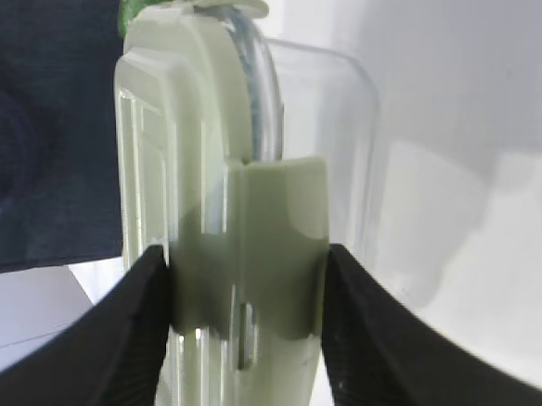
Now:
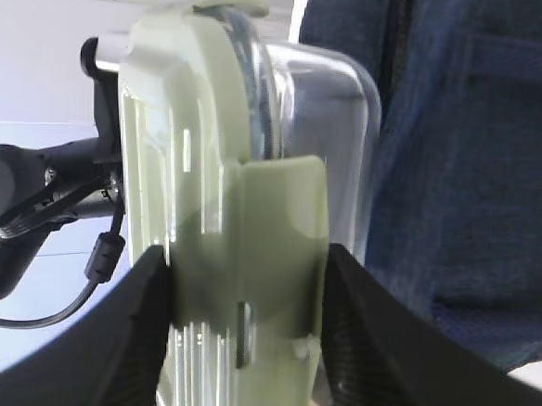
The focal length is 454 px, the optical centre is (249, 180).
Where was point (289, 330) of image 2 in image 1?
moved
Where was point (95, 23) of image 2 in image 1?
out of view
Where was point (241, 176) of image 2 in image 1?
moved
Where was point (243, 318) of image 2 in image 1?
moved
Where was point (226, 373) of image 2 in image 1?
moved
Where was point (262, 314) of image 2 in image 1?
moved
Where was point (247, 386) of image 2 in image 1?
moved
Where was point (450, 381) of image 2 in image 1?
on the gripper
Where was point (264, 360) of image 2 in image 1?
moved
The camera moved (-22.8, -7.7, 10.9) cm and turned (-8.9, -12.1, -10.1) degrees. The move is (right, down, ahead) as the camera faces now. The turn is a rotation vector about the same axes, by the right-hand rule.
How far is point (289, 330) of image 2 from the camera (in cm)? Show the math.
Match in image 1: it moved, so can't triangulate
Depth by eye ≈ 9.9 cm
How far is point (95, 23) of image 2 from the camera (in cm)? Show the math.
Match in image 1: out of view, so can't triangulate
Depth by eye ≈ 133.6 cm
